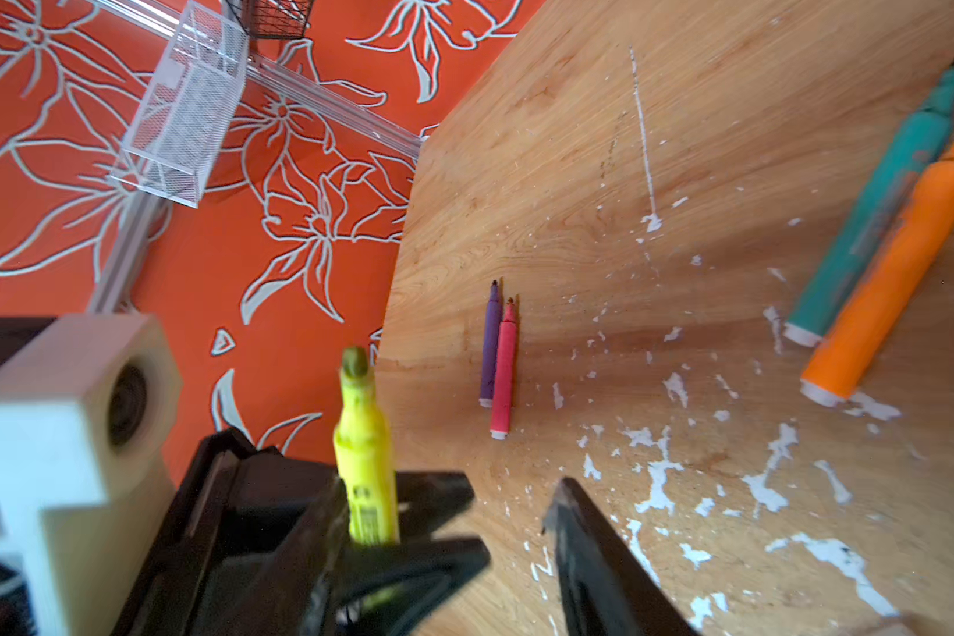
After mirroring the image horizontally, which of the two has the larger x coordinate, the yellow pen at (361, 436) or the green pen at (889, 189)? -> the yellow pen
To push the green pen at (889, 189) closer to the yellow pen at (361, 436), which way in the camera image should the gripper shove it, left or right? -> left
